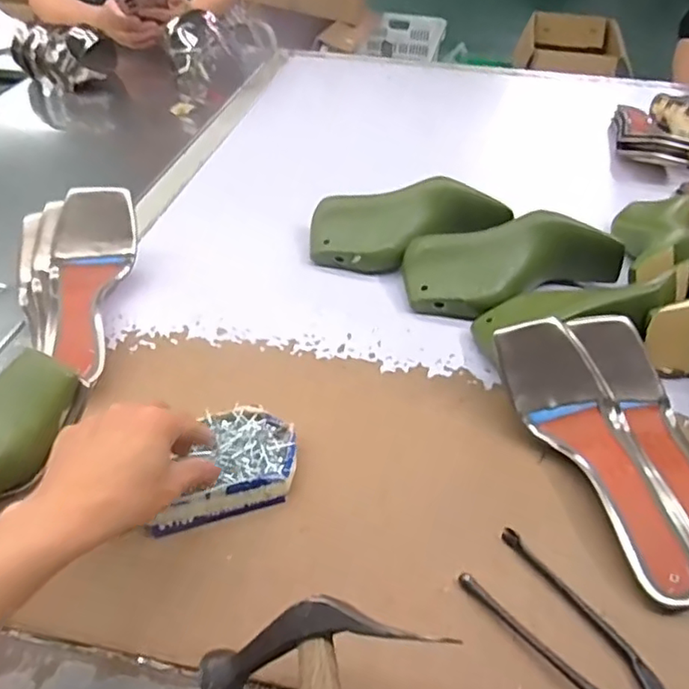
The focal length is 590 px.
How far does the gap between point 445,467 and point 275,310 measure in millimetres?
253

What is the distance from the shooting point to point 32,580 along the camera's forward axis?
0.31 metres

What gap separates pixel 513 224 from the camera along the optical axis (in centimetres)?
61.5

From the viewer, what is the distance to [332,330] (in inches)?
23.85

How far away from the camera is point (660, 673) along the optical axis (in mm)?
368

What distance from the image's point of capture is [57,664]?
381 millimetres

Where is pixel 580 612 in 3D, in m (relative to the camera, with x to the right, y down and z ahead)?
(0.157, 0.177, 0.387)

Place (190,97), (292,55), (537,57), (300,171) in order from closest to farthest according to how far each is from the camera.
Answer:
(300,171) → (190,97) → (292,55) → (537,57)

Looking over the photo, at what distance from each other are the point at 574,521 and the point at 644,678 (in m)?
0.11

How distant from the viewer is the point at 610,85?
1.11 metres

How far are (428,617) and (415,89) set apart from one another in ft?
3.24

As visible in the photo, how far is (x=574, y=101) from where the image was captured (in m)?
1.08

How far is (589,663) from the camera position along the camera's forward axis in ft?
1.21

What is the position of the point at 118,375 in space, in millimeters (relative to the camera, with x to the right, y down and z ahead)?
(-212, 28, 564)

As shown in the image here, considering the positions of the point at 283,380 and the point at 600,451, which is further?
the point at 283,380

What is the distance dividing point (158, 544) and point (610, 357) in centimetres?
39.9

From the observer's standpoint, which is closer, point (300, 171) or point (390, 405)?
point (390, 405)

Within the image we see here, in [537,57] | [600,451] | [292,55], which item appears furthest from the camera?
[537,57]

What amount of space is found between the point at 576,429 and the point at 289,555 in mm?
255

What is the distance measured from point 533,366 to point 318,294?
257 mm

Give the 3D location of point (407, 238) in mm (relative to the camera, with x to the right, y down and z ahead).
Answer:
(71, -119, 653)

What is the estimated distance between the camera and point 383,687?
1.199ft

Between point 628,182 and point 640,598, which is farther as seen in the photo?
point 628,182
